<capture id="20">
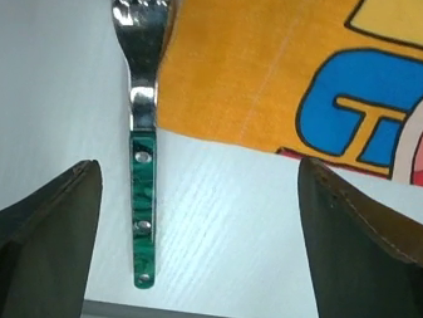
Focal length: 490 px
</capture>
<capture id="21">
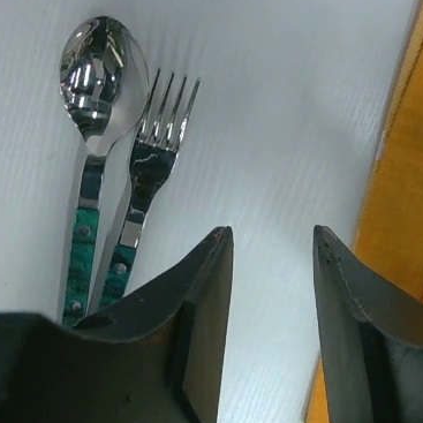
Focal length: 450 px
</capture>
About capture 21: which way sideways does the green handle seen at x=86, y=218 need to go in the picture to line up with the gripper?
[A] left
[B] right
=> [B] right
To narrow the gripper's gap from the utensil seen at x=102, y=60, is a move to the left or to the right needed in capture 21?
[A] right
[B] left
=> [B] left
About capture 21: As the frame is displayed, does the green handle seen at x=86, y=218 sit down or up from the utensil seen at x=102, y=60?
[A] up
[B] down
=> [B] down
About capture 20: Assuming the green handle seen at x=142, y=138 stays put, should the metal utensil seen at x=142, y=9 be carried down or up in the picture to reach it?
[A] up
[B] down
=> [B] down
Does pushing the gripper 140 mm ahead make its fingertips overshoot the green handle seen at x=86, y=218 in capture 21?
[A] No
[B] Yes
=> [B] Yes
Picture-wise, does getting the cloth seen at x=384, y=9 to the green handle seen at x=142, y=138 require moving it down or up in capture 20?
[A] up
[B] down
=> [B] down
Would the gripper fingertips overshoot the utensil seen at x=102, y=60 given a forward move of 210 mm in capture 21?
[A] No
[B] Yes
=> [B] Yes
